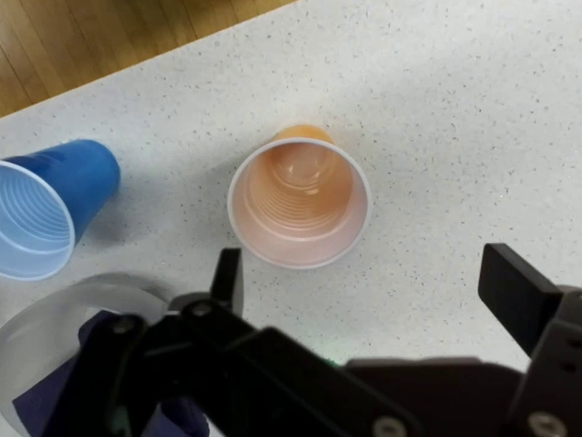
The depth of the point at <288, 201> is 378 mm.
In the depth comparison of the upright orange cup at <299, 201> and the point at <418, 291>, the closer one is the upright orange cup at <299, 201>.
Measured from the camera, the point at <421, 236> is 417 mm away.
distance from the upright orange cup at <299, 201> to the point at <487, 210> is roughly 171 mm
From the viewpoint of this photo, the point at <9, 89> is 1236 mm away.
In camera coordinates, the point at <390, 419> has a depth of 71 mm.
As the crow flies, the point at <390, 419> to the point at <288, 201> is 311 mm.
